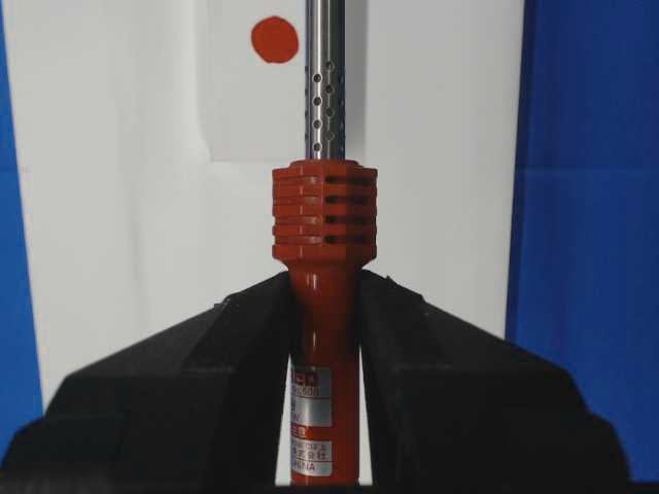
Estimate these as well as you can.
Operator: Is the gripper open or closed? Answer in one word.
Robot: Closed
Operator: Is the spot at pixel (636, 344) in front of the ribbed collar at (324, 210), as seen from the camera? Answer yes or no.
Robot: No
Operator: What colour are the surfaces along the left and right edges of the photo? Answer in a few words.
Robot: Bright blue
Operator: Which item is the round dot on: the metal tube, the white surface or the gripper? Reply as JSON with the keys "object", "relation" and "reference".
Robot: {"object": "round dot", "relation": "on", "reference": "white surface"}
